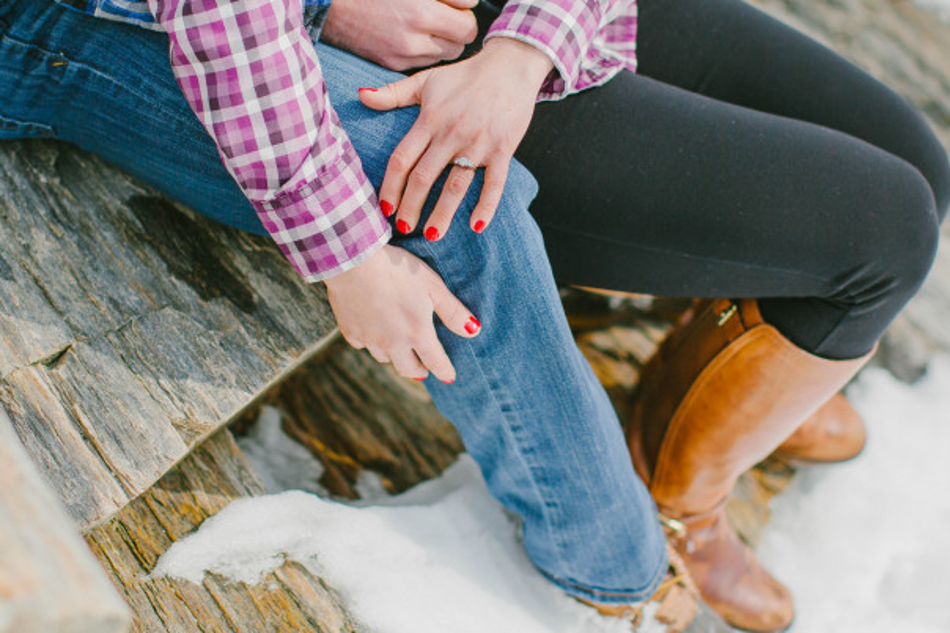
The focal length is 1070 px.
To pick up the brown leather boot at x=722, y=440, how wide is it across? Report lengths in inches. It's about 9.6 inches across.
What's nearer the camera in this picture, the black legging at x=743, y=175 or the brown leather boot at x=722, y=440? The black legging is the nearer one.
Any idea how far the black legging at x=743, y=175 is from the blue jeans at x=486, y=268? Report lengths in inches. Best guess: 10.3 inches.
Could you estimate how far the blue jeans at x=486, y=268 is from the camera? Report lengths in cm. Around 89.1 centimetres.
